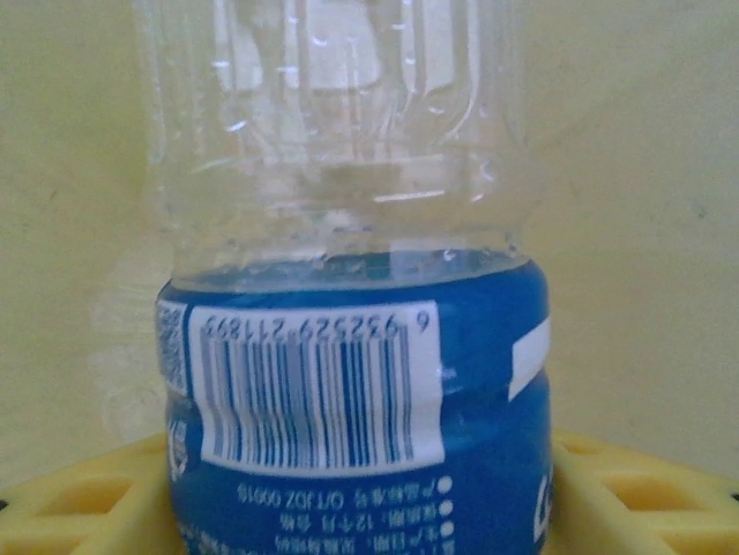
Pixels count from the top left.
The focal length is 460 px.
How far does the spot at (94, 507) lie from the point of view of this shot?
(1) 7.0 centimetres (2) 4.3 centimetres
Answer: 1
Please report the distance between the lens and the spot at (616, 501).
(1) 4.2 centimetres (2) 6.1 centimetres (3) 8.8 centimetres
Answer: 2
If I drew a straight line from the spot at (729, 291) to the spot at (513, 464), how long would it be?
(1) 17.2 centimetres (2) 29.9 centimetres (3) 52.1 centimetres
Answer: 2
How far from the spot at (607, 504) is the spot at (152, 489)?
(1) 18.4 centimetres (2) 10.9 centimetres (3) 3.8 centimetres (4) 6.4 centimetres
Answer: 4
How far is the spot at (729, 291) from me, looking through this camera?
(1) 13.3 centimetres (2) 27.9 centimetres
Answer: 2
